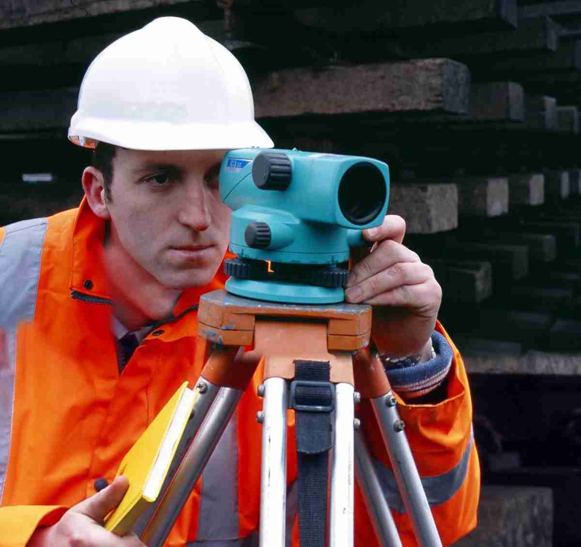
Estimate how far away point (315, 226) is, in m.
1.282
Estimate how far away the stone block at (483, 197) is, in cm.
331.6
